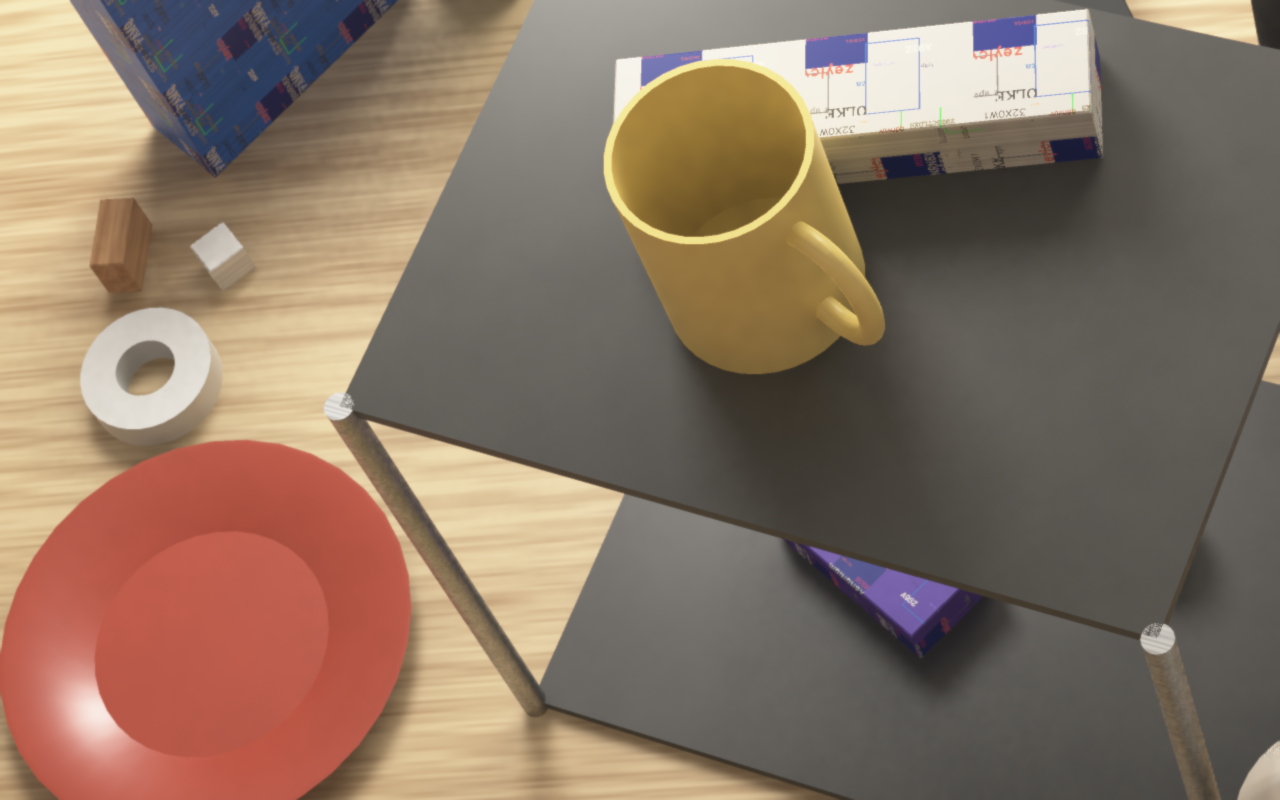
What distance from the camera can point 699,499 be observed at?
148.7cm

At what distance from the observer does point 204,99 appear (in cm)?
195.7

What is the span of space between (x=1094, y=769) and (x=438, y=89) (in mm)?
529

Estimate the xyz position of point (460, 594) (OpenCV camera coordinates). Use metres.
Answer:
(-0.080, 0.087, 1.691)

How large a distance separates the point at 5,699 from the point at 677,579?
33.9 centimetres

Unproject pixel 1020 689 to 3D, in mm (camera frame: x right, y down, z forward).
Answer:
(175, 133, 1749)

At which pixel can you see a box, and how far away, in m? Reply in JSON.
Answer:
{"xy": [932, 93], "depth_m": 1.506}

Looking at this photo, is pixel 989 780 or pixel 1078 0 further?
pixel 1078 0

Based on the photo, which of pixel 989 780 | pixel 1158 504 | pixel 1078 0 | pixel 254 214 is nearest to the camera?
pixel 1158 504

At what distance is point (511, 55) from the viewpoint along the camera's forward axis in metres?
1.608

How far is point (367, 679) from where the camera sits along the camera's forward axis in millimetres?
1826

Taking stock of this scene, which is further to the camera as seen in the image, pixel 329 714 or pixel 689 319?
pixel 329 714

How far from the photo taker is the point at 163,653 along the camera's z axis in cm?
187.0

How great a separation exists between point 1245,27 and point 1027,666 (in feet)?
1.184

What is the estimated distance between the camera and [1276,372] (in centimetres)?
180.1

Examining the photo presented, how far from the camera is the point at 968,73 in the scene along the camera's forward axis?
1506mm

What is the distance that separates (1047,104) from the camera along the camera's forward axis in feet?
4.891

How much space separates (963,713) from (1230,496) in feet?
0.530
